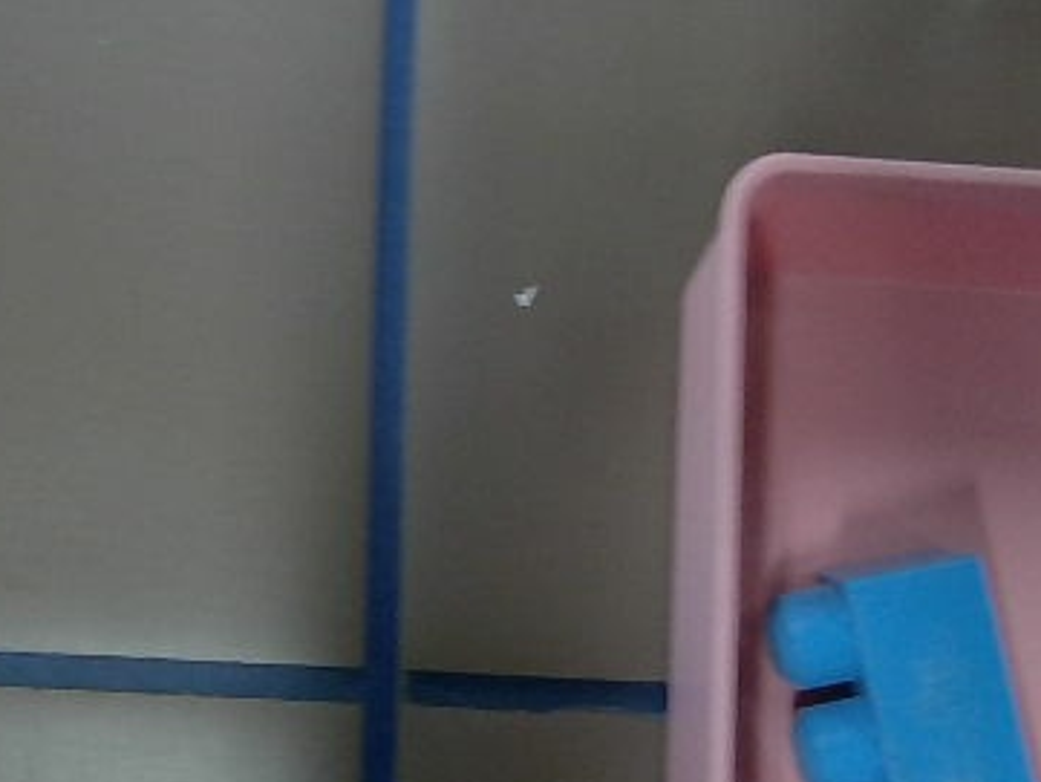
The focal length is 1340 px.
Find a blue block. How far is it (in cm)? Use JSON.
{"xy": [924, 737], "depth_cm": 35.6}
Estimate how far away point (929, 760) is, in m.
0.36
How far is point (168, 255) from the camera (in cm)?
39.7
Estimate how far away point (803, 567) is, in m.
0.39
